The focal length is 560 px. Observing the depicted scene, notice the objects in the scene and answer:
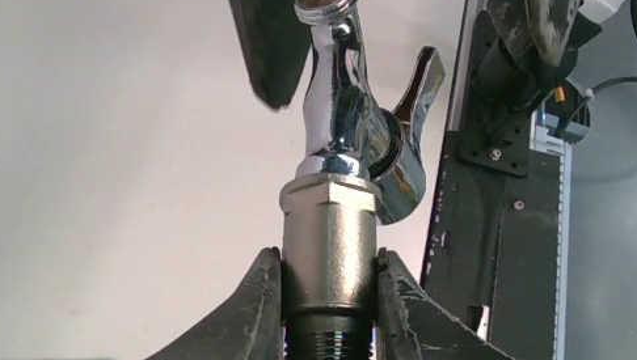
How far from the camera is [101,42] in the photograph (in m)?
0.537

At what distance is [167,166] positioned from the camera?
0.490 meters

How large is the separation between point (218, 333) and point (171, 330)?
0.364 meters

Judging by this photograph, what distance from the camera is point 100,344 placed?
417 mm

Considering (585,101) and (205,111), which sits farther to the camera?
(585,101)

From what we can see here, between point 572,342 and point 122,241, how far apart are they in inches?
15.15

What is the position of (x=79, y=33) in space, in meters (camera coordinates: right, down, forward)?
(-0.224, -0.137, 0.538)

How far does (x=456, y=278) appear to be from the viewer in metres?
0.482

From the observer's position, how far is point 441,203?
51.3cm

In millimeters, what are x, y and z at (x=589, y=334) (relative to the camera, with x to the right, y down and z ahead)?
(235, 134, 474)

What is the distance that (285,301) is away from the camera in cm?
12.5

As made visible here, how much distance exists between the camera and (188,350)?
0.273ft

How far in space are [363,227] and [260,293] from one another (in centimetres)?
3.4

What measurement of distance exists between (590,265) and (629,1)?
0.372 meters

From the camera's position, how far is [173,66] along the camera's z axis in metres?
0.538

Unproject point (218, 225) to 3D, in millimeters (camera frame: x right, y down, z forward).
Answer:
(-83, 39, 473)

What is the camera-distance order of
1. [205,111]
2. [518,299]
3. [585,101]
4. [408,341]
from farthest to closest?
[585,101], [205,111], [518,299], [408,341]

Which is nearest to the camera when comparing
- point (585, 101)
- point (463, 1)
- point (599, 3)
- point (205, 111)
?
point (599, 3)

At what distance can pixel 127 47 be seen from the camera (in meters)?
0.539

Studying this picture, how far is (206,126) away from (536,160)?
32.1cm

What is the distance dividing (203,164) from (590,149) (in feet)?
1.269

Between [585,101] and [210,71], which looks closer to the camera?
[210,71]

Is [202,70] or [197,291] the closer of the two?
[197,291]
